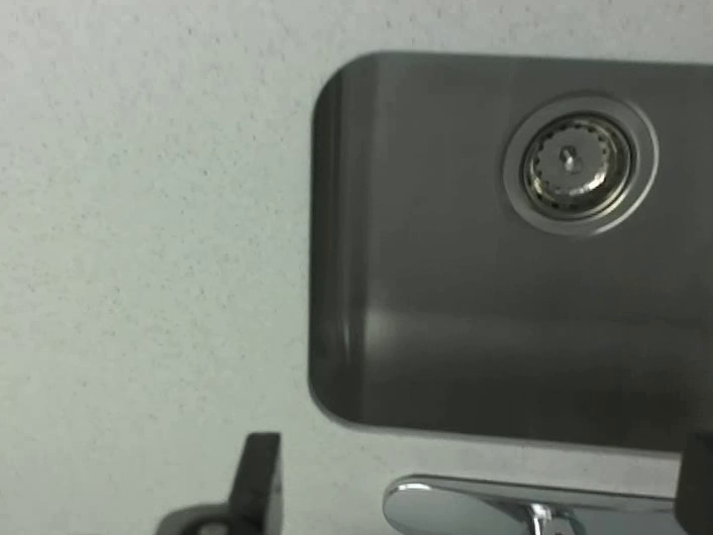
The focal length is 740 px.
Is the round drain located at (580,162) too wide to be grasped by fingers that can open only to 7 inches? True or false? False
If we moved the round drain instead of the camera, which way sideways would it need to go to be horizontally centred in the photo? Left
Judging by the image, which way, down or up, should the faucet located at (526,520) go to reach the round drain? Up
Please say which way the faucet must be moved horizontally for it to be centred in this photo. Left
